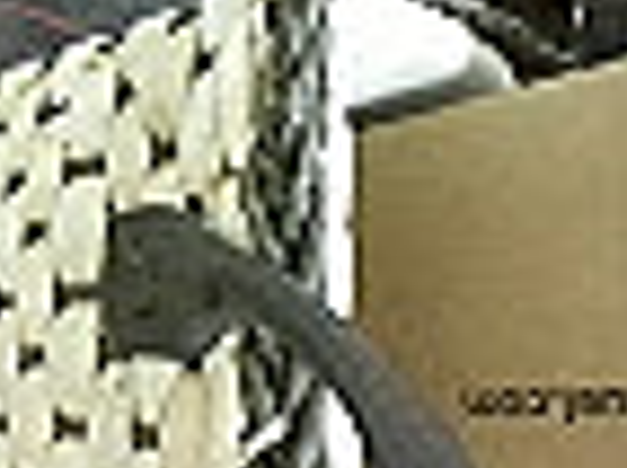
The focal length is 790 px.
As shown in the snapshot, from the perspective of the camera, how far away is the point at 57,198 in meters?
0.238

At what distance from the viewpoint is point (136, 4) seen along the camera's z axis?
93.6 centimetres

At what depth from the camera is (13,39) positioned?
2.617ft

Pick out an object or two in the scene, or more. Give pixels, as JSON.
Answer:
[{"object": "basket", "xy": [57, 357]}]

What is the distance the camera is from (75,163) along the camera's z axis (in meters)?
0.236
